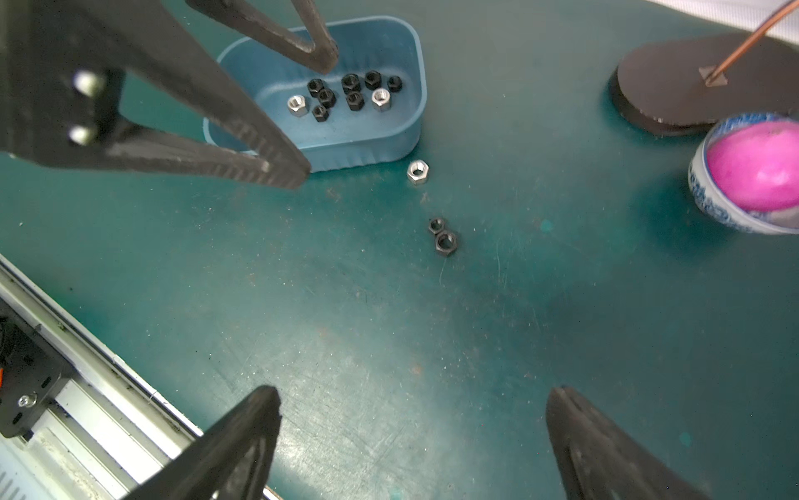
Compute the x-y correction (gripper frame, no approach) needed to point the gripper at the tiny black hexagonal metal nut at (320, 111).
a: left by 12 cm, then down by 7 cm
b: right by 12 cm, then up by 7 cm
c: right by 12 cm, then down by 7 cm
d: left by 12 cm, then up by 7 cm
d
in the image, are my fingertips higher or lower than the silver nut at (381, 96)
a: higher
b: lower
b
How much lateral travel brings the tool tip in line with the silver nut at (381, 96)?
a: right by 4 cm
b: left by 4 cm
b
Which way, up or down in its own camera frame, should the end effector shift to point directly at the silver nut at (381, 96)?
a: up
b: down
a
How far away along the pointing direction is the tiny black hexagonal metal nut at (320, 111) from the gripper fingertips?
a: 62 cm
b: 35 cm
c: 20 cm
b
